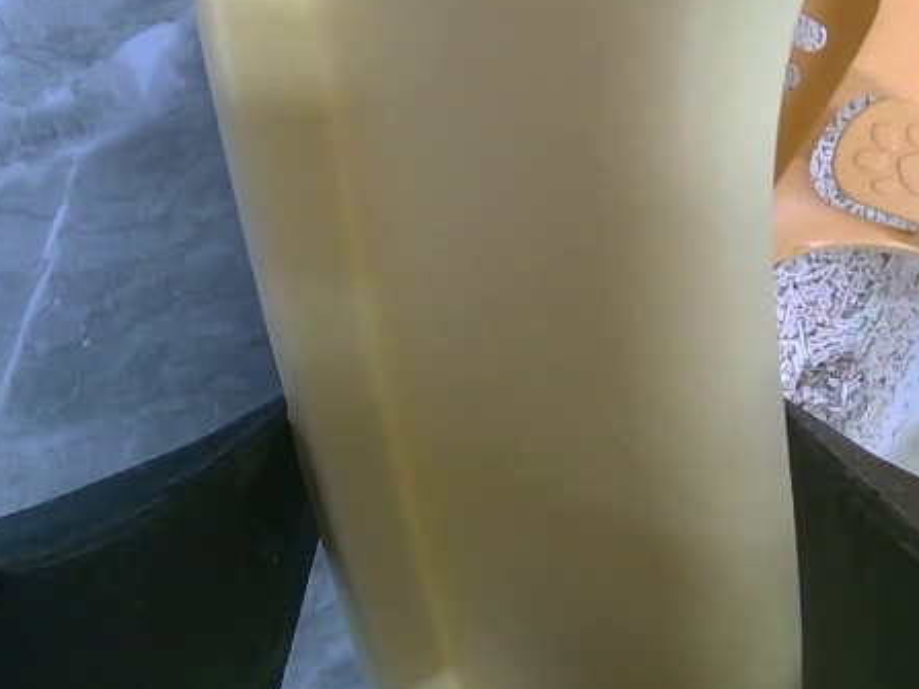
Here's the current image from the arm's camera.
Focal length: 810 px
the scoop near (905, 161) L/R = Right
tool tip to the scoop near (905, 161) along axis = 3.9 centimeters
